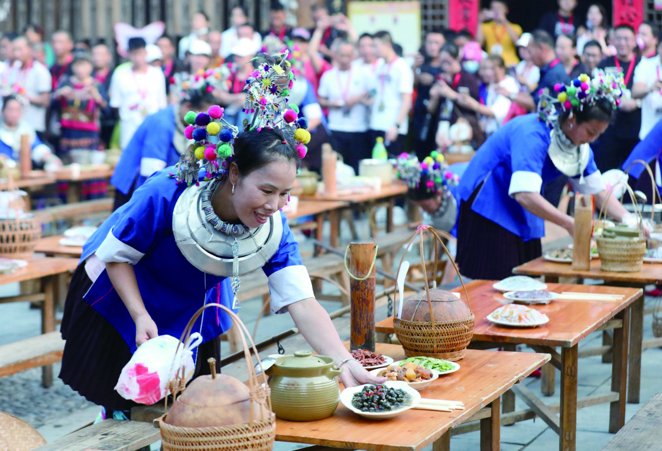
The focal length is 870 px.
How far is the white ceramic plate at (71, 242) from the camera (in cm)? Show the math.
Endpoints: (59, 240), (86, 240)
Physical size ≈ 14.3 cm
Size in pixels = 86 − 59 = 27 px
Distance from the camera = focal length × physical size / size in pixels = 870 × 14.3 / 27 = 460.8 cm
